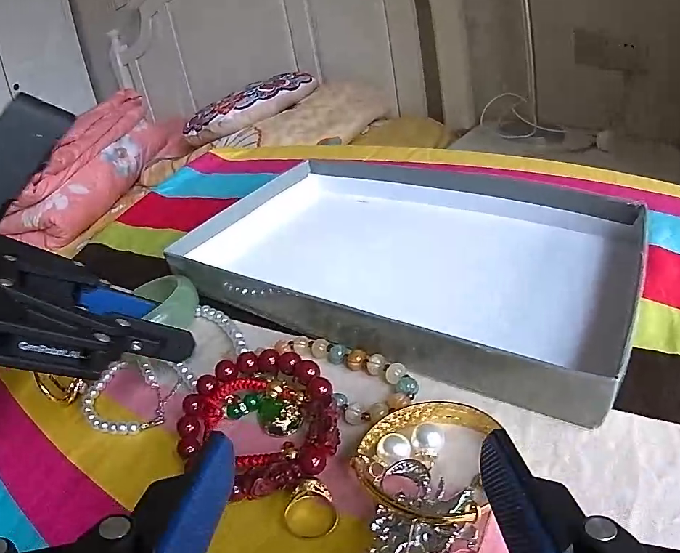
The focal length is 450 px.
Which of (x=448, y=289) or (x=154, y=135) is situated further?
(x=154, y=135)

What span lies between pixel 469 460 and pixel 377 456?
3.8cm

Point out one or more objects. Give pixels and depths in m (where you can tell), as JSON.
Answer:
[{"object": "silver brooch", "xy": [411, 547], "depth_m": 0.126}, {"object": "gold ring", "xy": [311, 513]}, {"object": "pink quilt", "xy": [93, 168], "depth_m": 1.048}]

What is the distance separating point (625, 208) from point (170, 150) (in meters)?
1.259

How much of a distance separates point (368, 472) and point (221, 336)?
139 mm

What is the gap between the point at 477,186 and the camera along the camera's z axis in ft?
1.047

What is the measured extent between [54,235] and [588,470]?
1.169 meters

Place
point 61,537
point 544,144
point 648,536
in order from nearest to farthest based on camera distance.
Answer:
point 648,536
point 61,537
point 544,144

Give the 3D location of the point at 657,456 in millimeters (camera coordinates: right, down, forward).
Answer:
(130, 70, 138)

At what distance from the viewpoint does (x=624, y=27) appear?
0.730 m

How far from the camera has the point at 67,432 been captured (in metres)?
0.216

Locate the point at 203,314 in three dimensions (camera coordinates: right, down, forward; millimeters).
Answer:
(-88, 23, 280)

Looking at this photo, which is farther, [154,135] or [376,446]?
[154,135]

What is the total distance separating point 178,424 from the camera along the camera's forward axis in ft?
0.629

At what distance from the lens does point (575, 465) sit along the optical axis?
5.80 inches

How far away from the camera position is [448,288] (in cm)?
25.5

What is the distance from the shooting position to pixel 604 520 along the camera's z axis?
0.065 metres

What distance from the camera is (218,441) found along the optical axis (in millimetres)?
104
